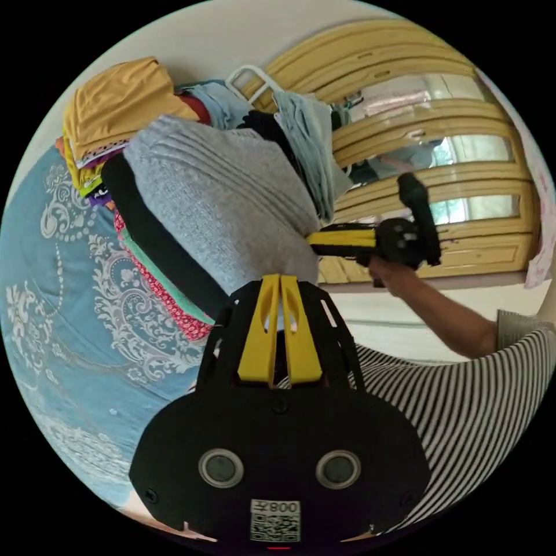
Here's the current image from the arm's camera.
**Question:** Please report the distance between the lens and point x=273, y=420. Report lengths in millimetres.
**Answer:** about 43 millimetres

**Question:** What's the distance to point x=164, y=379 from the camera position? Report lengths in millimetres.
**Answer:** about 733 millimetres

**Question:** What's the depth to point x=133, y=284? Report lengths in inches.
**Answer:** about 25.9 inches

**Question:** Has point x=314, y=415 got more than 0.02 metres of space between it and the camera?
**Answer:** yes

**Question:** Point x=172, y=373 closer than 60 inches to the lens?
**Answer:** yes

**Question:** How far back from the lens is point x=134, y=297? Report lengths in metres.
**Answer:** about 0.688 metres

